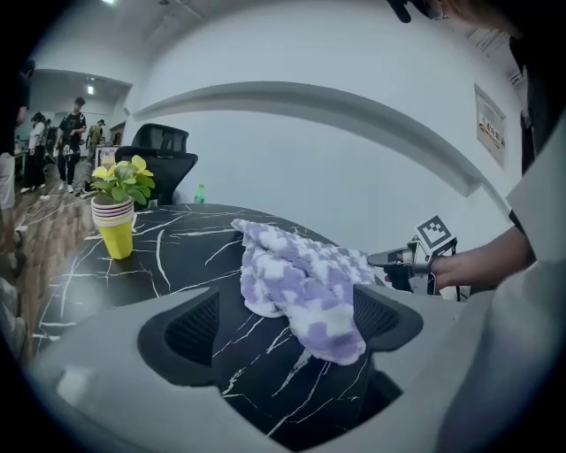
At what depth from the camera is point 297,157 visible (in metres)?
0.82

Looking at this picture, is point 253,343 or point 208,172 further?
point 208,172

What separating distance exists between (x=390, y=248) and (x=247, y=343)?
0.98 metres

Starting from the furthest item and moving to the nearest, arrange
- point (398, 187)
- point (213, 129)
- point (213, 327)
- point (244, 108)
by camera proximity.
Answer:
point (213, 129) → point (244, 108) → point (398, 187) → point (213, 327)

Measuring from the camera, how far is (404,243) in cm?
72.1

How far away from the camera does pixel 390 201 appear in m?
0.70

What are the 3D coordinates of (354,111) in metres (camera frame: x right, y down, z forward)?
(0.429, -0.691, 0.638)

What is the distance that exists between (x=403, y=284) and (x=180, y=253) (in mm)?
481

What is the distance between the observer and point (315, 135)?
0.75 meters

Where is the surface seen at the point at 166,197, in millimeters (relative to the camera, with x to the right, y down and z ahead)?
(-892, -187, 805)

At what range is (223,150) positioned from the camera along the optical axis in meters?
0.97

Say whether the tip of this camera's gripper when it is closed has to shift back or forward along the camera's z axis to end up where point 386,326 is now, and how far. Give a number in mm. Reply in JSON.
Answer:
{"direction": "back", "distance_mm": 63}

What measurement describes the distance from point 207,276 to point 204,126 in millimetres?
1394

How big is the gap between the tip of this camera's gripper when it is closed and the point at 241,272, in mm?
162

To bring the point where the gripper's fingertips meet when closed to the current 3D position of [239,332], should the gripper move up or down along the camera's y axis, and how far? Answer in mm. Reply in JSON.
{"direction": "down", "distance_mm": 92}

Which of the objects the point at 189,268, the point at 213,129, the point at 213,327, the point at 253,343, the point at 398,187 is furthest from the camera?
the point at 213,129

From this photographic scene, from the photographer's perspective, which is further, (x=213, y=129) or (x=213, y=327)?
(x=213, y=129)

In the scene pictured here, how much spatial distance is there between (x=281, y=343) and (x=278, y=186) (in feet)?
2.82

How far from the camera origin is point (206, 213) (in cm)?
42.3

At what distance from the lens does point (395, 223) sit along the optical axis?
0.72 m

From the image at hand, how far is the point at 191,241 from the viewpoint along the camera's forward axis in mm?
269

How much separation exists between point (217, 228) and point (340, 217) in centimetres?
71.2

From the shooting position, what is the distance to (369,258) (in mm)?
275

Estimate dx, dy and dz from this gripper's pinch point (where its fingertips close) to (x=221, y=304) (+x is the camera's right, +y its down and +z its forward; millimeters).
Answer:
(-103, 70, 61)

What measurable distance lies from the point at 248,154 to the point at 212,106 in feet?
2.25

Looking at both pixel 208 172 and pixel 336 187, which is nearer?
pixel 336 187

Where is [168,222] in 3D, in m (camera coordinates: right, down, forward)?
(-0.317, 0.000, 0.296)
